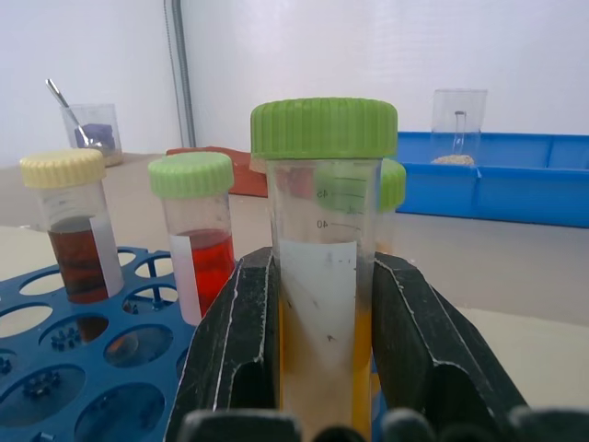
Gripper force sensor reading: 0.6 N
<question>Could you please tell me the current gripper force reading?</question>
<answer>0.6 N</answer>
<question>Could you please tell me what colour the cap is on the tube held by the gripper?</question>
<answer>Green</answer>
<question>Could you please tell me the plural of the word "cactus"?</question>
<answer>Cacti or cactuses</answer>
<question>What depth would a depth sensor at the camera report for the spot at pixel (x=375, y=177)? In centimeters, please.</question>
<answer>7.6</answer>
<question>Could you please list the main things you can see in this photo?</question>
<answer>Capped tubes, blue rack, gripper, blue tray, clear beakers</answer>
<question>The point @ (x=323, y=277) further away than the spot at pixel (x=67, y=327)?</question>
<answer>No</answer>
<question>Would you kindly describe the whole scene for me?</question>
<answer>A dark gripper is holding a clear, capped tube with a white label upright in front of the camera. To the left, more capped tubes containing liquid stand in a rack with round holes. Behind them are a tray and some clear containers on a light surface, against a pale wall.</answer>
